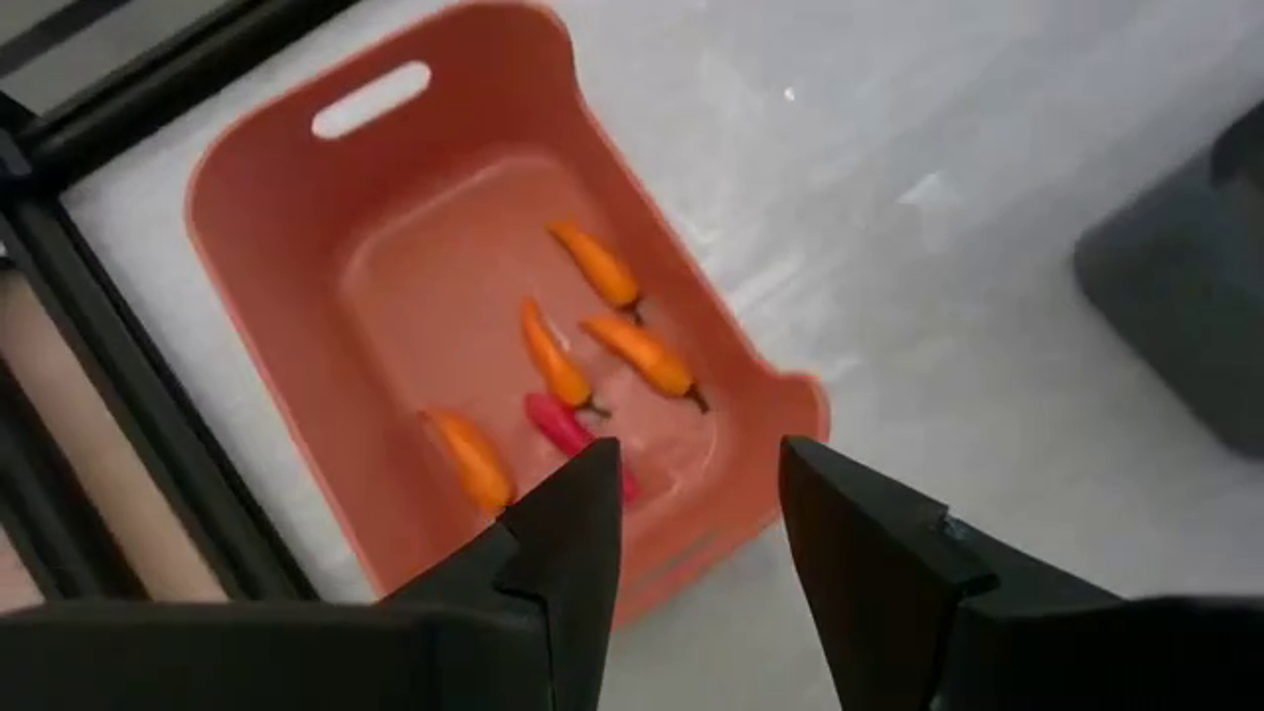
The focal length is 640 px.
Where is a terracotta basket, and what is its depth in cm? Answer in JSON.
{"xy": [380, 247], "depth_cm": 28.6}
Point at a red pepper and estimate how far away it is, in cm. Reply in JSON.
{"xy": [550, 415], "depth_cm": 26.6}
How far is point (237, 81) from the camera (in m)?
0.31
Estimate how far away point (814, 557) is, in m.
0.09
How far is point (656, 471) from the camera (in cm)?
26.7
